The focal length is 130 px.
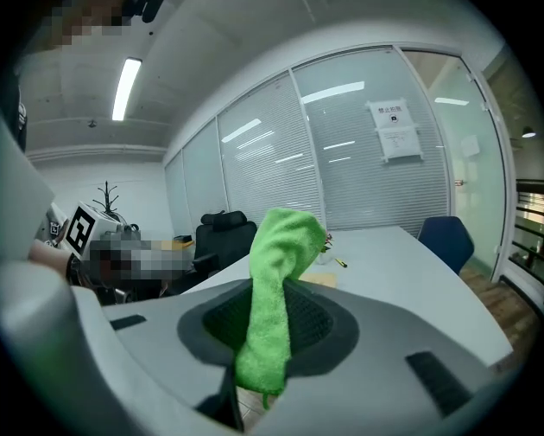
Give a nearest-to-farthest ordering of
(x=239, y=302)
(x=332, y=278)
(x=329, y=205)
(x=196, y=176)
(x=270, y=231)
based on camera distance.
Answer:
(x=239, y=302) < (x=270, y=231) < (x=332, y=278) < (x=329, y=205) < (x=196, y=176)

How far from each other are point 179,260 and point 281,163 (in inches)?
45.66

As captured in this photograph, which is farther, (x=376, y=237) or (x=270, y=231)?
(x=376, y=237)

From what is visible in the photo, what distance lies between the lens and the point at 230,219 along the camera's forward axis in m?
1.313

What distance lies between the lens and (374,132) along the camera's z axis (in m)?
0.723

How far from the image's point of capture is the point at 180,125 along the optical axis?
1.912 m

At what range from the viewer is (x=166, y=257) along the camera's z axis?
0.420 feet

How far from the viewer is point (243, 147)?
1312 millimetres

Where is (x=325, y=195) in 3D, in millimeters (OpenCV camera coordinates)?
(435, -187, 1017)

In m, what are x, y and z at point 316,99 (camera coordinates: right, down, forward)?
(0.389, -1.026, 0.861)

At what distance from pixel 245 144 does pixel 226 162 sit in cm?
34.5

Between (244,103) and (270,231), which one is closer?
(270,231)

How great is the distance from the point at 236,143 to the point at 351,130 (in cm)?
117.5

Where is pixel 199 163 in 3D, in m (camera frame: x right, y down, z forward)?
(-1.095, -0.834, 1.743)

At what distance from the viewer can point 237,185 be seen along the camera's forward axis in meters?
1.439

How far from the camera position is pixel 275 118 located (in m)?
1.068

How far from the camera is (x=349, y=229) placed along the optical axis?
95.1 centimetres

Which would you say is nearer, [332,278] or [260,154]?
[332,278]

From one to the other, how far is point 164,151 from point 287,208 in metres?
3.238

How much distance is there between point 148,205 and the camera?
2.275m

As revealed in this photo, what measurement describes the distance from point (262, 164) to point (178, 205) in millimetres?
2153

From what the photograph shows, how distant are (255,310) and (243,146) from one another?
1.514 metres

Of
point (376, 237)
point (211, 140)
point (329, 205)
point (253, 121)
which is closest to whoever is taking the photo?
point (376, 237)
